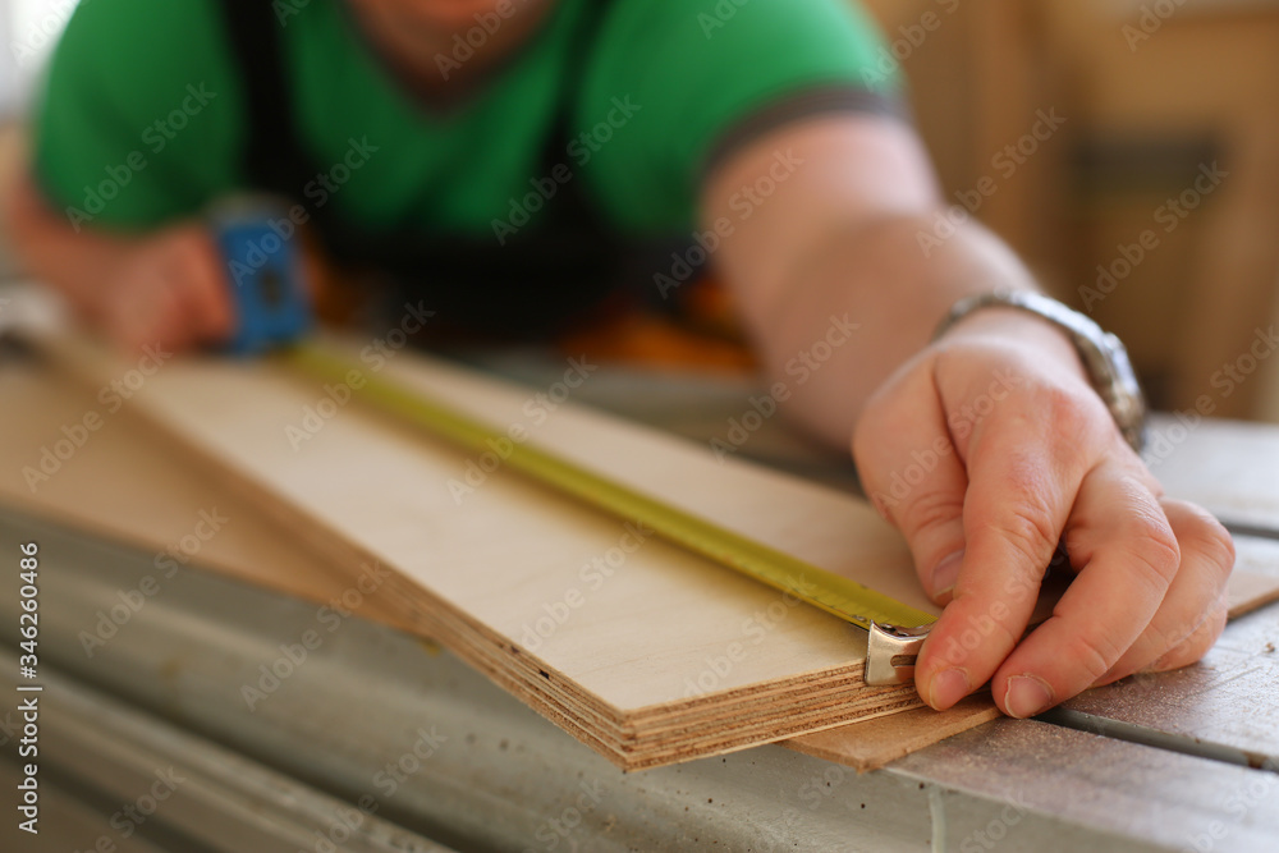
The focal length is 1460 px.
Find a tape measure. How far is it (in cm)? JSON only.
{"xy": [559, 473], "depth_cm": 62.3}
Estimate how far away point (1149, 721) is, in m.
0.455
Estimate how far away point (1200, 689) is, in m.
0.474
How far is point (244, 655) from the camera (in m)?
0.571
